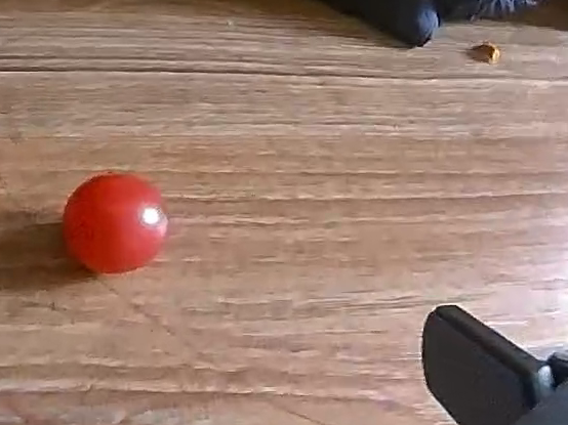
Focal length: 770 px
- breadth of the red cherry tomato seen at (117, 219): 2.4 centimetres
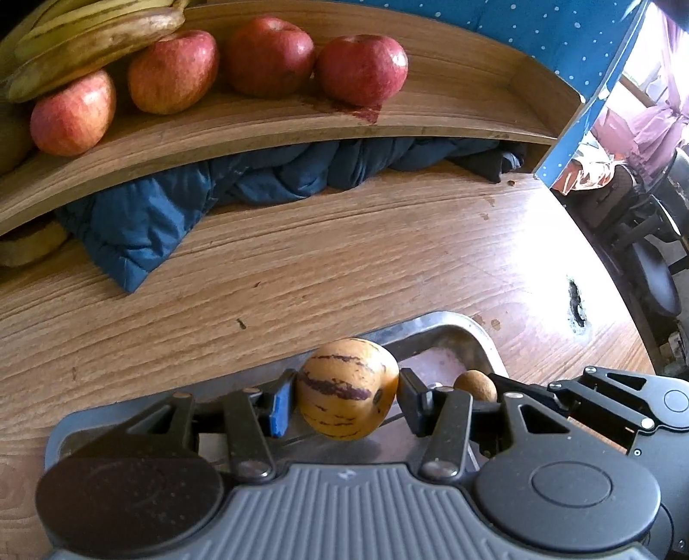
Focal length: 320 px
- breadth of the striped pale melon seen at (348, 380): 4.1 centimetres
